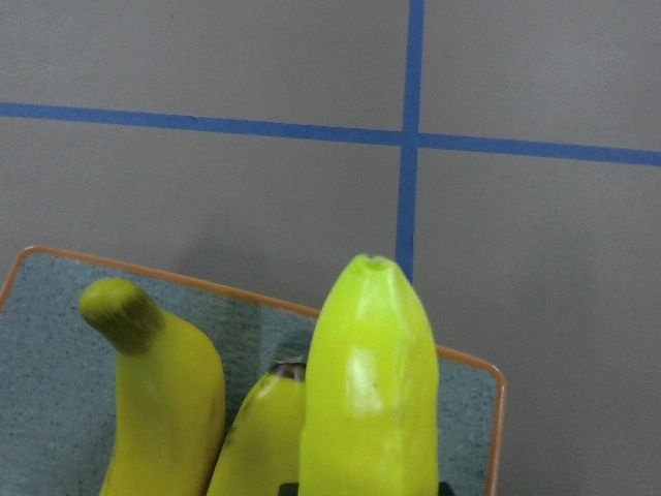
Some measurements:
(1) Calculate the distance from the spot at pixel (403, 284) to the spot at pixel (288, 270). Measure in cm. A rough figure will do. Leave out the unit.
Solution: 14
(2) Out of the spot at pixel (311, 323) and the spot at pixel (403, 284), which is closer in?
Solution: spot at pixel (403, 284)
(3) Does the spot at pixel (288, 270) fall at a range of less than 10cm from the camera? Write 1 for yes and 0 for no.
Solution: 0
(4) Which one's nearer, the spot at pixel (606, 208) or the spot at pixel (298, 362)?
Solution: spot at pixel (298, 362)
